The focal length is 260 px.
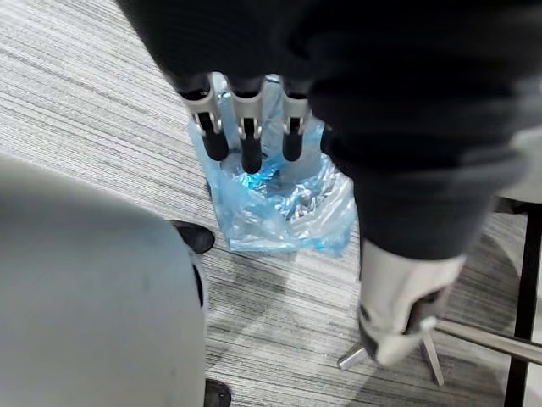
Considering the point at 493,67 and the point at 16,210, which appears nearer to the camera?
the point at 493,67

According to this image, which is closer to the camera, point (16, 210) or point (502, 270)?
point (16, 210)

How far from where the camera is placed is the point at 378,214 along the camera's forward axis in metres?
0.055

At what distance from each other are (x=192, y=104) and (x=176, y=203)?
1.456 feet

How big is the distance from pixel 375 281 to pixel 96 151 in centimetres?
59.7

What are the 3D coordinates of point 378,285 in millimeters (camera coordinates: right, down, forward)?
(25, 19, 64)

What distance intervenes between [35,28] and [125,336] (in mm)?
704

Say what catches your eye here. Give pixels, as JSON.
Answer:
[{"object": "blue bag", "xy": [279, 204]}]

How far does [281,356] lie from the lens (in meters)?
0.575

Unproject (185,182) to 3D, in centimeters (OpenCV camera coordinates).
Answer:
(-20.0, -6.0, 54.7)

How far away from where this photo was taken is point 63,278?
0.315 feet

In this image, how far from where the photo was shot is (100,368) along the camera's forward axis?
96mm

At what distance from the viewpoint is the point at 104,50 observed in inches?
20.82

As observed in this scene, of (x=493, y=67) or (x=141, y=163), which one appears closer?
(x=493, y=67)

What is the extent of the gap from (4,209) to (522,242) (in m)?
1.221

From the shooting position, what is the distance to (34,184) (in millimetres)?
108

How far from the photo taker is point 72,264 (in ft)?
0.328

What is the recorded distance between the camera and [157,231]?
141 mm
